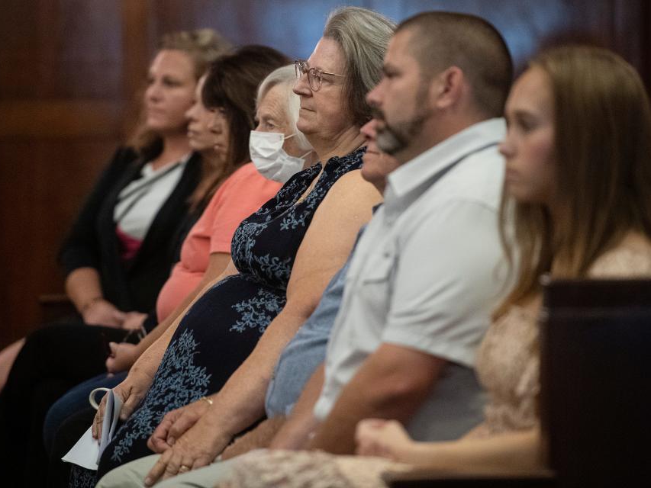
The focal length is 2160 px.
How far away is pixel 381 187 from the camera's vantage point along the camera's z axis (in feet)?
13.8

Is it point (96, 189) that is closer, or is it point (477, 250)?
point (477, 250)

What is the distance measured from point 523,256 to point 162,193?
497cm

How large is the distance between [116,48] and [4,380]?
2919mm

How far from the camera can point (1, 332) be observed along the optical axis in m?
11.1

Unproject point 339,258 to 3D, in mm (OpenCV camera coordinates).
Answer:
(29, 30, 4528)

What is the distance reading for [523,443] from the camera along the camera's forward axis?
9.91 ft

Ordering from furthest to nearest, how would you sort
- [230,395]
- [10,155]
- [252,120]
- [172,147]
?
[10,155], [172,147], [252,120], [230,395]

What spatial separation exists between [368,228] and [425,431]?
555 mm

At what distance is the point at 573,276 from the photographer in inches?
123

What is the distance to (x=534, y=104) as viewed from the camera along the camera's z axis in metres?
3.17

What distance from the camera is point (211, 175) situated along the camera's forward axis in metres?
7.42

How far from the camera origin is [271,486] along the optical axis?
3.13 meters

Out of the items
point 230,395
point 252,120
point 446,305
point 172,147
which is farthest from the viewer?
point 172,147

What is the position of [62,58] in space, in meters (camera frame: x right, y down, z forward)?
(-1.33, -0.94, 10.92)

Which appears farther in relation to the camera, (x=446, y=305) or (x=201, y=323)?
(x=201, y=323)

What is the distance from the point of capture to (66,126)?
11.0m

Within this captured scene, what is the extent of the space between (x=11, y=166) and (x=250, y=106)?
14.8ft

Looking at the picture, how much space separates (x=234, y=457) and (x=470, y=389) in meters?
1.11

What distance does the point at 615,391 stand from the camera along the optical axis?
291 centimetres

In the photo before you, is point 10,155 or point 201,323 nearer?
point 201,323

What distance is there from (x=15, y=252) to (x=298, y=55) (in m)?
1.83

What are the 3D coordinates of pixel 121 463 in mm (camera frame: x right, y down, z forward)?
(-462, 498, 4891)
